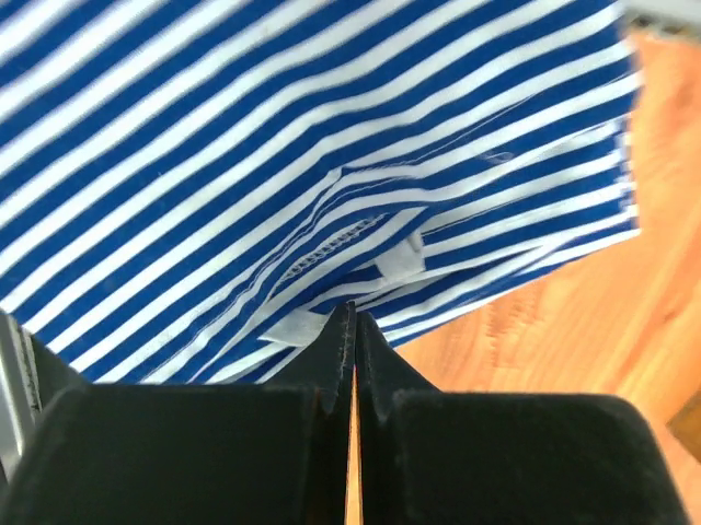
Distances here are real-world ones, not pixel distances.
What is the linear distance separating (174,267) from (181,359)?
3.5 centimetres

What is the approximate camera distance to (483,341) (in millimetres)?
198

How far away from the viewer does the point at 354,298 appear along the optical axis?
0.486 feet

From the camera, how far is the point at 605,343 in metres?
0.214

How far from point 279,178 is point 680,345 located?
227 millimetres

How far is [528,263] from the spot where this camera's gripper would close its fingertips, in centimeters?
6.6

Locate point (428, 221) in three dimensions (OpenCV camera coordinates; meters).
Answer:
(0.024, -0.015, 0.143)

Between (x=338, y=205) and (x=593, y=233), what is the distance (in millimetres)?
94

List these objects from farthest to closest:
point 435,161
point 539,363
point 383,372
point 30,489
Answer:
1. point 539,363
2. point 435,161
3. point 383,372
4. point 30,489

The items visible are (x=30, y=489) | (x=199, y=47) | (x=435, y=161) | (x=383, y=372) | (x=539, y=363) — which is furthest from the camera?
(x=539, y=363)

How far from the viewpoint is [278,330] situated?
0.149 m

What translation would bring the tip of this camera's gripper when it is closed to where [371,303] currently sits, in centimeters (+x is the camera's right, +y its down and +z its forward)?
(0.6, -0.5, 0.1)

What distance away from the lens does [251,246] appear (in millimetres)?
136

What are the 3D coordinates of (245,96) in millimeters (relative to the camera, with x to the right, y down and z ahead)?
(-31, -47, 118)

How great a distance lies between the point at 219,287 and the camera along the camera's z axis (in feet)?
0.459

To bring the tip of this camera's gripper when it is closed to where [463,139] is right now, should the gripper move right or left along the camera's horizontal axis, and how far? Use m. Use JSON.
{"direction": "right", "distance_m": 0.034}

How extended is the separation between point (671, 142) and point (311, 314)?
15.5 centimetres

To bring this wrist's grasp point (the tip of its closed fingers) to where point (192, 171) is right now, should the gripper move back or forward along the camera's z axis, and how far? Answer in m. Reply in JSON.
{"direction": "back", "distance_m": 0.026}

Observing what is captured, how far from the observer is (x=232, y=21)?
109mm

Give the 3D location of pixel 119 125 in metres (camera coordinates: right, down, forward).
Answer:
(-0.065, -0.039, 0.116)

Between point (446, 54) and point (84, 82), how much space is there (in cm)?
9.8

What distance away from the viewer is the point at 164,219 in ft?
0.420

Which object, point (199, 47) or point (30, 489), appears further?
point (199, 47)

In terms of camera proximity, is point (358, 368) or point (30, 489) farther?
point (358, 368)

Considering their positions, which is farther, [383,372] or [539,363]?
[539,363]

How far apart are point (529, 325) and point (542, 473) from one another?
182 millimetres

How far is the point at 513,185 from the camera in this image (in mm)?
141
